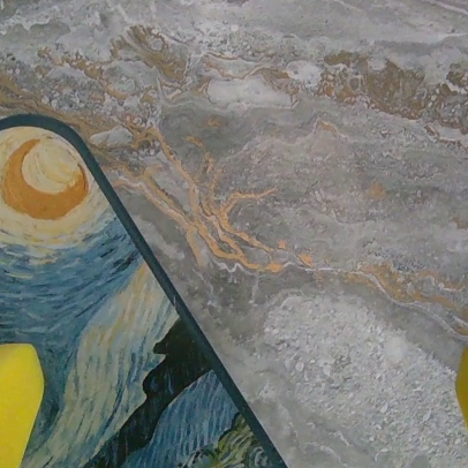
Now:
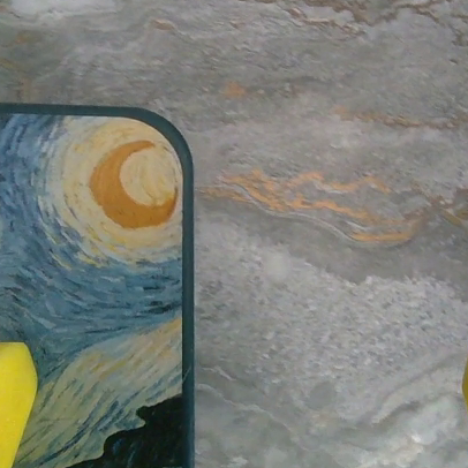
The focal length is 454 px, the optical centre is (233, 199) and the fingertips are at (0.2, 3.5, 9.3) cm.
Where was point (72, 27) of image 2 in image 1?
[254, 117]
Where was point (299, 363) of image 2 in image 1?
[404, 436]
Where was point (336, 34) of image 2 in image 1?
[460, 153]
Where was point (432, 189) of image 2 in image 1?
out of view
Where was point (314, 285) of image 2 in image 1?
[422, 368]
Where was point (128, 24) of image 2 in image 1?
[299, 122]
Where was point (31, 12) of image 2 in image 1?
[223, 99]
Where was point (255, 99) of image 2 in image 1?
[392, 201]
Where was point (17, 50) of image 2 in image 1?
[208, 131]
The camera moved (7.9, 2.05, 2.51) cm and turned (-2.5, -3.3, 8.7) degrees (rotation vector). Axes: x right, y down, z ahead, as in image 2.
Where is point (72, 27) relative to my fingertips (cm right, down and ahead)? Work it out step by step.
Same point in image 1: (254, 117)
Lens distortion: small
With the camera's turn undone = (254, 117) rotated by (2.5, 3.3, -8.7) degrees = (266, 92)
Shift in x = 266 - 72 = 194 px
Pixels from centre = 266 - 233 = 33 px
Depth = (focal length * move right - pixels from centre * move ahead) / shift = (454 * 7.9 - 33 * 2.51) / 194 = (3586.6 - 82.83) / 194 = 3503.77 / 194 = 18.1 cm
Right of the camera = (x - centre x) * depth / focal length = (72 - 233) * 18.1 / 454 = -6.4 cm
Down from the camera = (y - centre y) * depth / focal length = (27 - 199) * 18.1 / 454 = -6.9 cm
From the fingertips = (right, down, depth) - fingertips = (-6.4, -6.9, 18.1) - (0.2, 3.5, 9.3) = (-6.6, -10.4, 8.8) cm
Would closing now pinch that exact spot? no
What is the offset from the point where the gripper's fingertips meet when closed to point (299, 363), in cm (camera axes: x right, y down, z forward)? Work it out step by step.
Same point in image 1: (404, 436)
Lens distortion: small
With the camera's turn undone = (404, 436) rotated by (2.5, 3.3, -8.7) degrees = (464, 387)
Shift in x = 464 - 299 = 165 px
Pixels from centre = 464 - 233 = 231 px
Depth = (focal length * move right - pixels from centre * move ahead) / shift = (454 * 7.9 - 231 * 2.51) / 165 = (3586.6 - 579.81) / 165 = 3006.79 / 165 = 18.2 cm
Right of the camera = (x - centre x) * depth / focal length = (299 - 233) * 18.2 / 454 = 2.6 cm
Down from the camera = (y - centre y) * depth / focal length = (363 - 199) * 18.2 / 454 = 6.6 cm
From the fingertips = (right, down, depth) - fingertips = (2.6, 6.6, 18.2) - (0.2, 3.5, 9.3) = (2.4, 3.1, 8.9) cm
Would closing now pinch that exact spot? no
